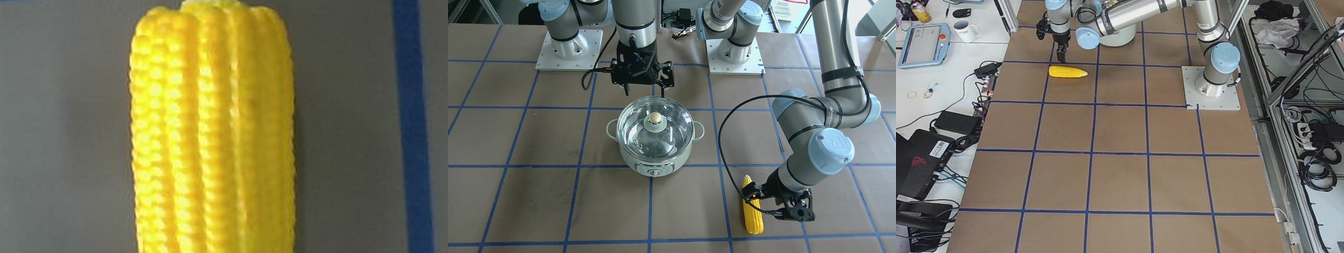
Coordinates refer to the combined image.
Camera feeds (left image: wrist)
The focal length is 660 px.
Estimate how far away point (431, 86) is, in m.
0.238
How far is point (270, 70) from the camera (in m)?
0.195
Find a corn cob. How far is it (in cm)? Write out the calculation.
Pixel: (211, 216)
Endpoints: (134, 205), (294, 205)
Size in the image = 294 - 134 = 160 px
True size ~ 5.0 cm
Depth = focal length * true size / size in the image = 660 * 5.0 / 160 = 20.6 cm
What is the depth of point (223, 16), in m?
0.192
